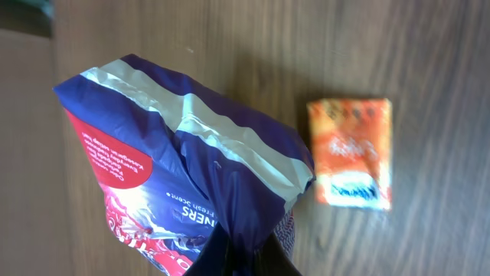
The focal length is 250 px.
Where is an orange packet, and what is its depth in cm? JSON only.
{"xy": [350, 152], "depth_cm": 18.0}
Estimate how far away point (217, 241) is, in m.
0.070
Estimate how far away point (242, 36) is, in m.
0.221
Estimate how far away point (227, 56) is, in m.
0.229
